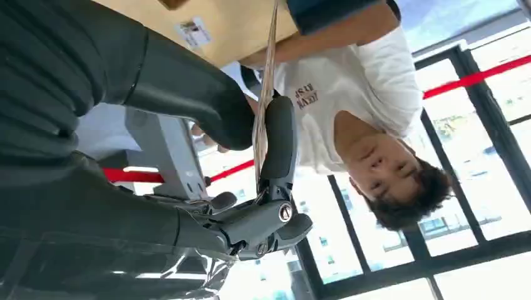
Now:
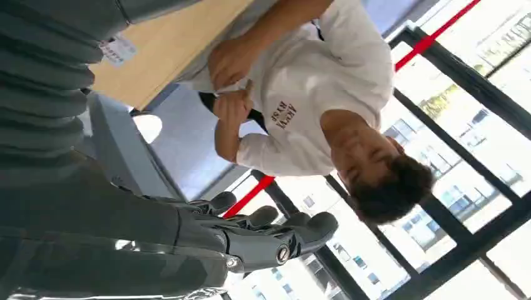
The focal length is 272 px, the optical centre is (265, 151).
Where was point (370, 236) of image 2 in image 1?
[342, 226]
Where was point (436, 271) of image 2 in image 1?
[386, 275]
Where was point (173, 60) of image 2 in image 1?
[235, 51]
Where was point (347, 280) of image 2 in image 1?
[308, 257]
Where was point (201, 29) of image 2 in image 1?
[269, 34]
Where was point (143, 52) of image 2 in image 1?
[215, 42]
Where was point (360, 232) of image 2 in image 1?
[335, 220]
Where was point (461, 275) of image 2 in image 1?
[405, 284]
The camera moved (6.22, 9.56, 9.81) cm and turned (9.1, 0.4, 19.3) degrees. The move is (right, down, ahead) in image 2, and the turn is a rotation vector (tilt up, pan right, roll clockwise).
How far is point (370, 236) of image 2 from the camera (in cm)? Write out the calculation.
Same point in image 1: (342, 226)
Lens distortion: small
Without the rotation = (342, 226) rotated by (-9.1, -0.4, -19.3) degrees = (373, 242)
Shift in y = 242 - 236 = 6 px, too small to triangulate
Depth ≈ 290.7 cm
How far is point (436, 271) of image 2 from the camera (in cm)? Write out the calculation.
Same point in image 1: (386, 275)
Lens distortion: small
Without the rotation = (386, 275) rotated by (-9.1, -0.4, -19.3) degrees = (437, 278)
Shift in y = 278 - 271 = 7 px, too small to triangulate
Depth ≈ 258.4 cm
